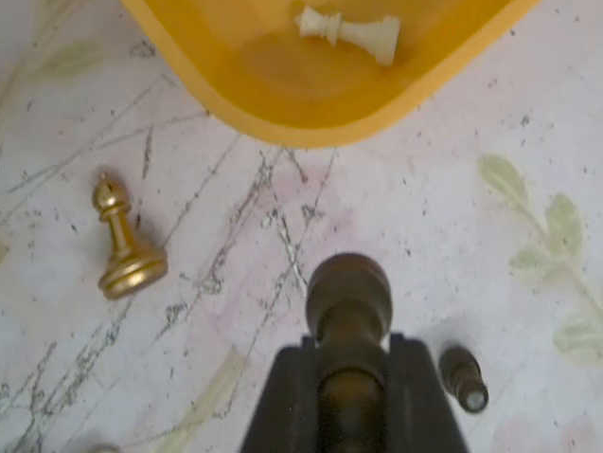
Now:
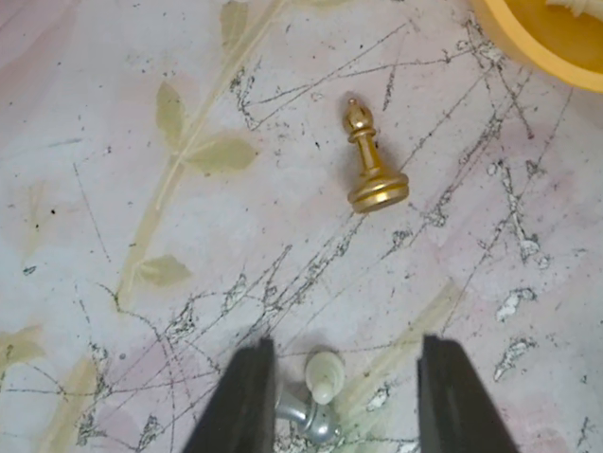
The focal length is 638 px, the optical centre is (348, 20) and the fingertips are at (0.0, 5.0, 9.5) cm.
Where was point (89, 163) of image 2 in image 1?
out of view
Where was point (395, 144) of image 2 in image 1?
[158, 214]
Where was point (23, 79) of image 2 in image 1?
out of view
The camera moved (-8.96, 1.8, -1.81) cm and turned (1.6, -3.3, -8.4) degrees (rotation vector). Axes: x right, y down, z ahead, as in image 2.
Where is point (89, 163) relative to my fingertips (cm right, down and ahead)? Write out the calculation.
Same point in image 1: out of view, so can't triangulate
Depth by eye ≈ 26.8 cm
Right of the camera ≈ -10.9 cm
Down from the camera ≈ 5.6 cm
Offset = (right, down, depth) − fingertips = (-10.9, 5.6, 26.8) − (0.0, 5.0, 9.5) = (-10.9, 0.6, 17.3) cm
Would closing now pinch that exact spot? no
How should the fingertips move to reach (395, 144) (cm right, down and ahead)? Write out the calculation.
Same point in image 1: (158, 214)
Lens distortion: small
Corrected for the turn = (158, 214) rotated by (-1.6, 3.3, 8.4) degrees = (169, 203)
Parallax in x = 169 − 395 = -226 px
Pixels from centre = 169 − 348 = -179 px
Depth = (focal length × move right − pixels from centre × move ahead) / parallax = (638 × (-8.96) − (-179) × (-1.81)) / (-226) = (-5716.48 − 323.99) / (-226) = -6040.47 / (-226) = 26.7 cm
Right of the camera ≈ 1.9 cm
Down from the camera ≈ 4.9 cm
Offset = (right, down, depth) − fingertips = (1.9, 4.9, 26.7) − (0.0, 5.0, 9.5) = (1.9, -0.1, 17.2) cm
Would closing now pinch that exact spot? no
